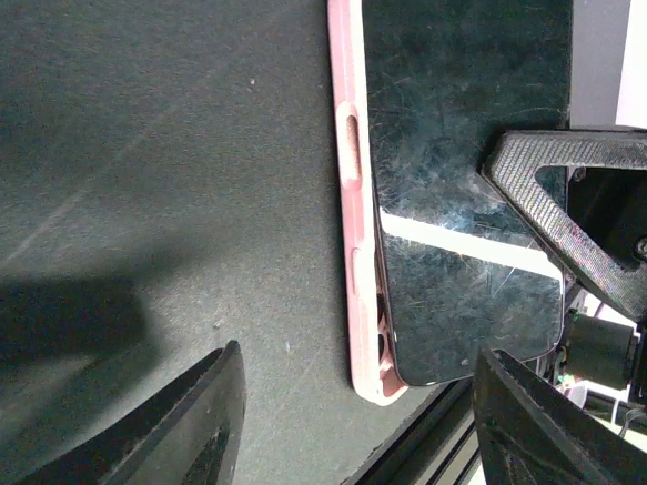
How far does the pink case seen at (375, 382) lie from the point of view of this shot, in m? Digits only.
0.157
Before grasping the black phone seen at (469, 38), what lateral and vertical alignment move is needed, in m? Digits only. Positive means right and down.
[+0.033, -0.065]
What is the depth value of the black phone seen at (469, 38), in m? Digits only.
0.130
Looking at the wrist camera feed, what's the up/down separation between the pink case seen at (375, 382) and the gripper's pointing line, in m? Digits only. Count down as positive.
+0.048
